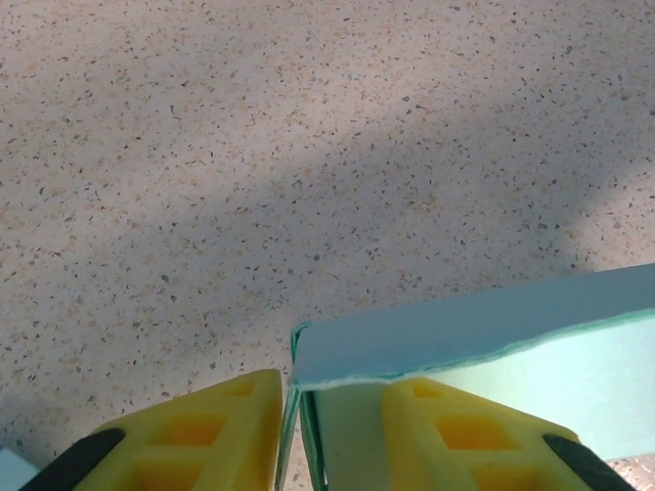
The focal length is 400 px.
How far is point x=129, y=355 from me, looking through this camera, in centimetres? Return JSON. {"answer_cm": 19.6}
Judging from the image, how far is point x=272, y=229 from point x=172, y=137, in centimetres? Return JSON. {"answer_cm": 8.4}
Tell me the distance between the camera and point x=204, y=207. (in centimetres) Return JSON. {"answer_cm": 21.8}
Which is farther away in this picture, point x=125, y=332 or point x=172, y=137? Return JSON. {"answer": "point x=172, y=137"}
